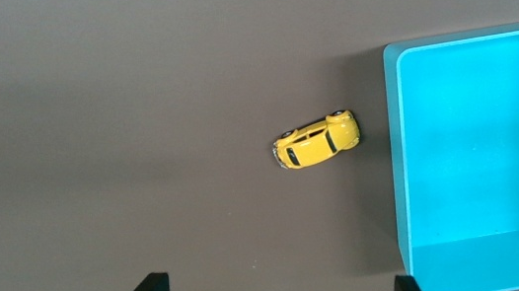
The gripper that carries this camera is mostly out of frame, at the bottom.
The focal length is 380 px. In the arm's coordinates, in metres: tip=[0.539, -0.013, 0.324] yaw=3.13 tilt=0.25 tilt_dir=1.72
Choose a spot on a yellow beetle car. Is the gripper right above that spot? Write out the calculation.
Yellow beetle car: at (310, 145)
Spot straight below the gripper: (288, 99)
Offset right in the image: about 0.025 m
Offset up in the image: about -0.050 m
Image right, in the arm's axes = (cos(yaw), sin(yaw)) = (cos(3.13), sin(3.13)) = (-1.000, 0.012)
Image up, in the arm's axes = (-sin(yaw), cos(yaw)) = (-0.012, -1.000)
Move = offset right * image right + offset up * image up = 0.025 * (-1.000, 0.012) + (-0.050) * (-0.012, -1.000) = (-0.024, 0.050) m
Target = tip + move = (0.539, -0.013) + (-0.024, 0.050) = (0.515, 0.037) m
Length of the move = sqrt((-0.024)^2 + 0.050^2) = 0.055 m
Lined up (within 0.02 m)? 0.055 >= 0.02, so no
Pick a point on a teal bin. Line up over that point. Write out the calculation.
Teal bin: at (507, 113)
Spot straight below the gripper: (288, 99)
Offset right in the image: about 0.284 m
Offset up in the image: about -0.025 m
Image right, in the arm's axes = (cos(yaw), sin(yaw)) = (cos(3.13), sin(3.13)) = (-1.000, 0.012)
Image up, in the arm's axes = (-sin(yaw), cos(yaw)) = (-0.012, -1.000)
Move = offset right * image right + offset up * image up = 0.284 * (-1.000, 0.012) + (-0.025) * (-0.012, -1.000) = (-0.284, 0.028) m
Target = tip + move = (0.539, -0.013) + (-0.284, 0.028) = (0.255, 0.015) m
Length of the move = sqrt((-0.284)^2 + 0.028^2) = 0.285 m
Lined up already (within 0.02 m)? 0.285 >= 0.02, so no
